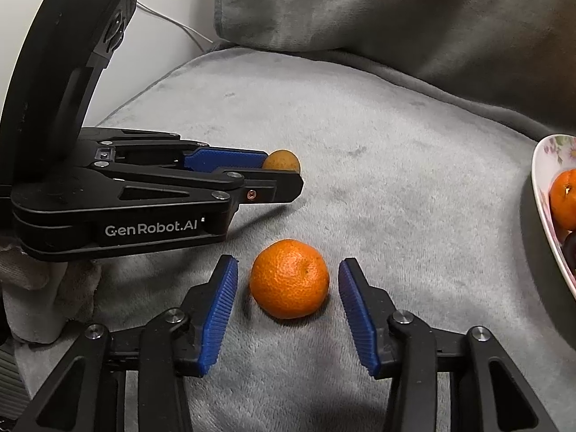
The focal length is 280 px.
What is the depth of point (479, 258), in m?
0.126
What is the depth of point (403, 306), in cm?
11.9
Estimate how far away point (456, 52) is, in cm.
20.1
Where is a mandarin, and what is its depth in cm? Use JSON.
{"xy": [289, 279], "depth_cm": 11.2}
